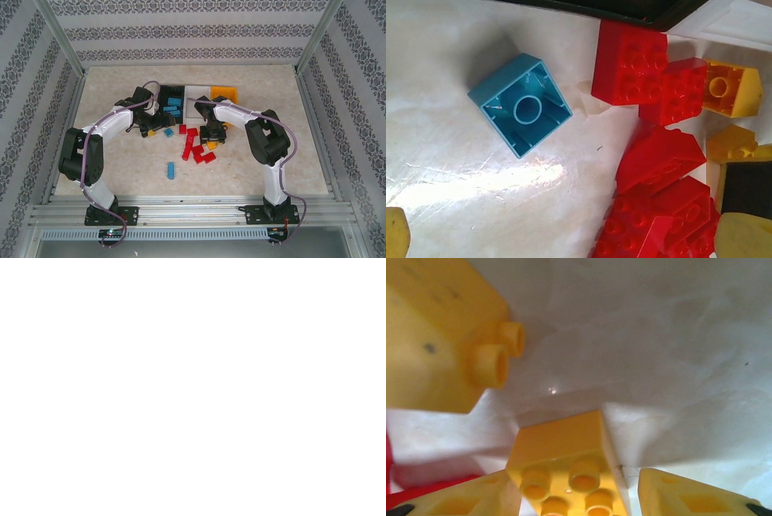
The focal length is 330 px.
Query: I'm the arm. In my wrist camera, how far is the upturned light blue lego at (520, 105) above or below where I'm pointing? No need to be exact.
Result: 1 centimeter up
Query: What is the forward (approach-axis) distance from the jaw tips to the upturned light blue lego at (520, 105)? No need to be exact.
Result: 6 centimeters
Query: The gripper must shift which way to line up with the upturned light blue lego at (520, 105), left or right?
Result: left
